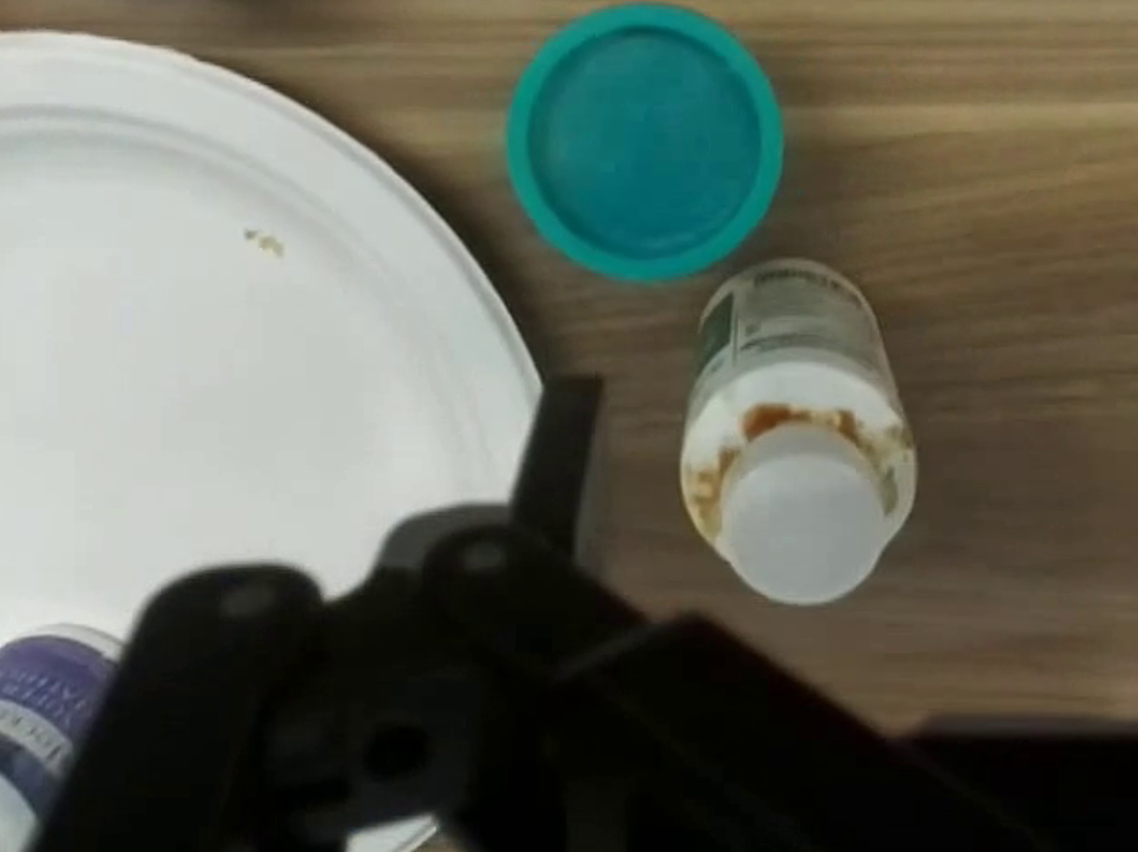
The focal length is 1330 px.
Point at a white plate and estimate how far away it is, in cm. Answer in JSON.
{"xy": [64, 339], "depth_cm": 31.0}
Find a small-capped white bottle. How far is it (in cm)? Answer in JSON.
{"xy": [795, 456], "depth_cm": 21.0}
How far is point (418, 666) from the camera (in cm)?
11.1
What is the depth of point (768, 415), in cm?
22.9
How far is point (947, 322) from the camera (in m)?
0.304
